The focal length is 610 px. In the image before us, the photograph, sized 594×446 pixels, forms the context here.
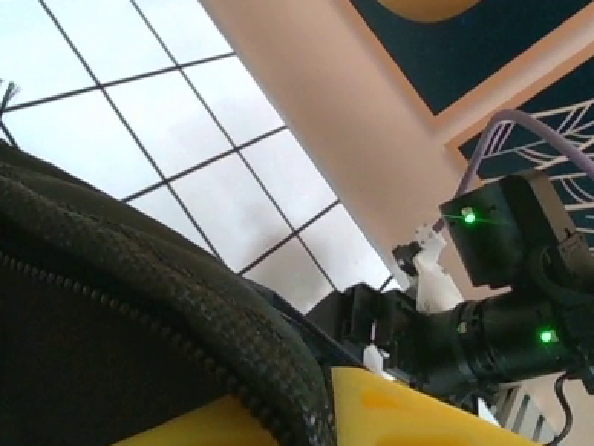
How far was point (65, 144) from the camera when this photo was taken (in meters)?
0.466

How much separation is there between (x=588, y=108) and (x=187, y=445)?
0.605 metres

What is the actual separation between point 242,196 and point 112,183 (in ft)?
0.425

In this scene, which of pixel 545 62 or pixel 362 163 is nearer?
pixel 545 62

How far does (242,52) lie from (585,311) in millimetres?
507

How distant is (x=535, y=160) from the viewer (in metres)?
0.624

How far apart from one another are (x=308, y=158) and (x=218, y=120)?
117 millimetres

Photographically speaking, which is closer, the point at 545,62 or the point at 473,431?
the point at 473,431

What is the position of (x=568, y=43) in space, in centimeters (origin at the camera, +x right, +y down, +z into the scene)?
(26.3, -17.3, 56.6)

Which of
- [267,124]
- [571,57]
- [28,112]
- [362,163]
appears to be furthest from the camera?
[362,163]

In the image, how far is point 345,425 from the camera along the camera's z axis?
0.074m

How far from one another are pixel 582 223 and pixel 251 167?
34.7 cm

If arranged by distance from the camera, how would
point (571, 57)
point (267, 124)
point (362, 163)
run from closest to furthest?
point (571, 57)
point (267, 124)
point (362, 163)

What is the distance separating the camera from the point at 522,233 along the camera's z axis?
36.5 cm

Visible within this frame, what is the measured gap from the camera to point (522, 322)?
0.367m

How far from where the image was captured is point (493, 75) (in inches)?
24.18

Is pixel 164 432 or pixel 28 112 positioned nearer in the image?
pixel 164 432

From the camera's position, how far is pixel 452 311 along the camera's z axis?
42.2cm

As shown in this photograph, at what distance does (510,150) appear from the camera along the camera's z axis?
0.634 metres

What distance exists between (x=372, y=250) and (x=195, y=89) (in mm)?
253

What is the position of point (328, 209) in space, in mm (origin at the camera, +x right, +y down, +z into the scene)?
(34, -15, 644)

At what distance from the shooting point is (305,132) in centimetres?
74.6

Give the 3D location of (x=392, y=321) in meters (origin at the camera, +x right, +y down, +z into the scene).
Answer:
(0.067, 0.068, 0.430)
